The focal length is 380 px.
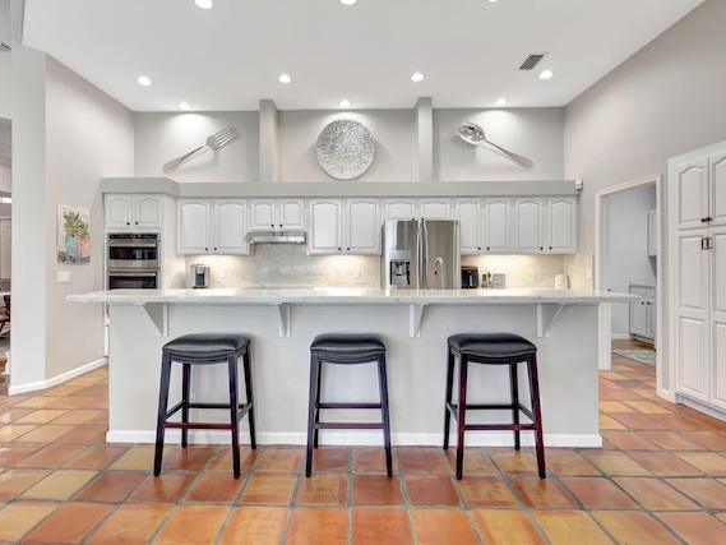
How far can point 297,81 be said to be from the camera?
4228mm

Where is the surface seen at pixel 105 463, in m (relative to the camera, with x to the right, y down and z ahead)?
(-1.55, 1.15, 2.20)

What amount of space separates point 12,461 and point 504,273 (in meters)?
5.08

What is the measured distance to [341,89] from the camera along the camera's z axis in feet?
14.7

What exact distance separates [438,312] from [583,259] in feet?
10.1

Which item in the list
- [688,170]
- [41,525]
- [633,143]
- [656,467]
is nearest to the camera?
[41,525]

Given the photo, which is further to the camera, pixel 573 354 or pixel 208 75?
pixel 208 75

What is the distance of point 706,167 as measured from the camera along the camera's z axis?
3005mm

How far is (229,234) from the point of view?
4751 mm

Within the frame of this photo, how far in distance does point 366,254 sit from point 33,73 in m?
3.85

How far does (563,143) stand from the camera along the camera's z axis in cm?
511

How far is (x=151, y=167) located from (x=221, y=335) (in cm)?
379

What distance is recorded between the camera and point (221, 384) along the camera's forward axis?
248cm

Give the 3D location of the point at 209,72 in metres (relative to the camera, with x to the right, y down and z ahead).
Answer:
(-1.64, -2.14, 3.98)

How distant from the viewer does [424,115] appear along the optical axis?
4.77 m

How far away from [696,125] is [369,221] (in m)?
3.11

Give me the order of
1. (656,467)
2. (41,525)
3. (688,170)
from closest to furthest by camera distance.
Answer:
(41,525)
(656,467)
(688,170)

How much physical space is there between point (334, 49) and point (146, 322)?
116 inches

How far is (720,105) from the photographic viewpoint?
9.74ft

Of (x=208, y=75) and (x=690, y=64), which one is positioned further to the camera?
(x=208, y=75)

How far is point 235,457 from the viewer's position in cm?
208

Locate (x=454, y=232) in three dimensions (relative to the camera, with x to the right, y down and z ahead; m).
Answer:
(1.08, -0.47, 4.53)
